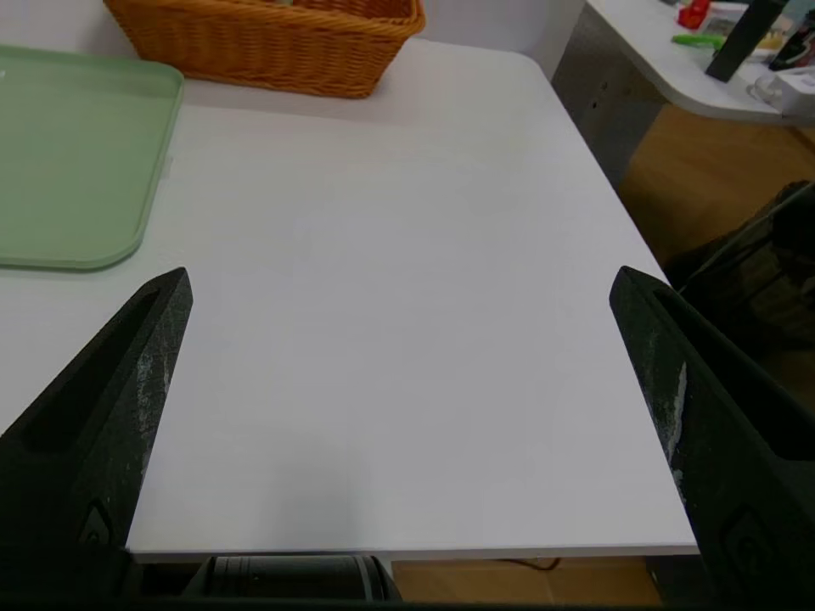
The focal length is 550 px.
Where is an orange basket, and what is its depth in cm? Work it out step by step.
Position in the image: (315, 47)
Opposite edges: (136, 48), (399, 48)
Size in pixels = 399 - 136 = 263 px
Physical size ≈ 24.0 cm
Distance from the camera = focal length · physical size / size in pixels = 550 · 24.0 / 263 = 50.2 cm
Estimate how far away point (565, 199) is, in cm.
49.3
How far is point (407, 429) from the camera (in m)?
0.32
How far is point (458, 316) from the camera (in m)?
0.38
